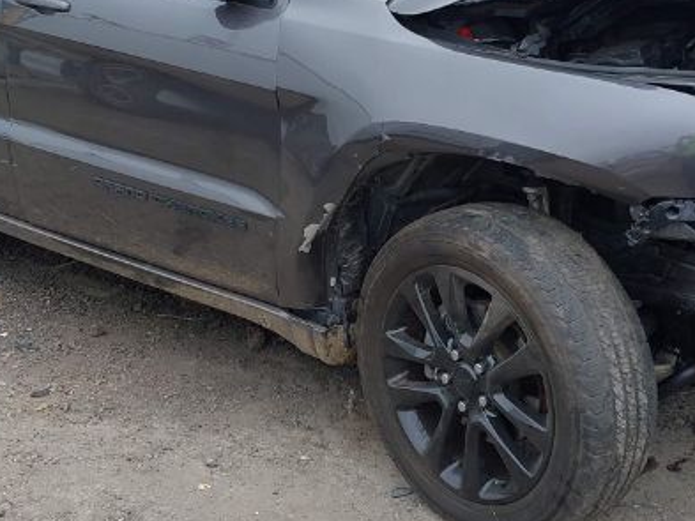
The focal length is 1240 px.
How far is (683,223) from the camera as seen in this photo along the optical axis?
2796 mm

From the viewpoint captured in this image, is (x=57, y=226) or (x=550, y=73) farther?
(x=57, y=226)

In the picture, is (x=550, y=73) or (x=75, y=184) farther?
(x=75, y=184)

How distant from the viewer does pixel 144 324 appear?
15.4 ft

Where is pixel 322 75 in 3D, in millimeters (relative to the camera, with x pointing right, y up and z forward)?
(-65, 490, 3243)

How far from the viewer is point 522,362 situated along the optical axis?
3.02 meters

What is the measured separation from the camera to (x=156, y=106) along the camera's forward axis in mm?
3657

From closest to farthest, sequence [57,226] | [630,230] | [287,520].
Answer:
[630,230] → [287,520] → [57,226]

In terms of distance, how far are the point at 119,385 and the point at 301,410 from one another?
647 mm

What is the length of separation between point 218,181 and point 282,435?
2.74 feet

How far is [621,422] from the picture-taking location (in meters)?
2.90

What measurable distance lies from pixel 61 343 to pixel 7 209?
20.9 inches

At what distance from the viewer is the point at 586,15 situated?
127 inches

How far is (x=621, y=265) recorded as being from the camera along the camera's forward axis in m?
3.24

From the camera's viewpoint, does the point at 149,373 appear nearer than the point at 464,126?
No

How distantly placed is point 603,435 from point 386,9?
47.9 inches

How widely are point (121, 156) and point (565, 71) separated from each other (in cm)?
153

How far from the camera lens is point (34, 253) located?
5446 mm

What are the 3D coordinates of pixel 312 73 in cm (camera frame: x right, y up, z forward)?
(-9, 50, 326)

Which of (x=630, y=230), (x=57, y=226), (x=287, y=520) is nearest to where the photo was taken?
(x=630, y=230)

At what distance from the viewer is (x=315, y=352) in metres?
3.59

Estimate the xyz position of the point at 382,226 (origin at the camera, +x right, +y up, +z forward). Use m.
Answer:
(0.10, 0.10, 3.51)

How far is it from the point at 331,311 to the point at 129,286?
1699 mm
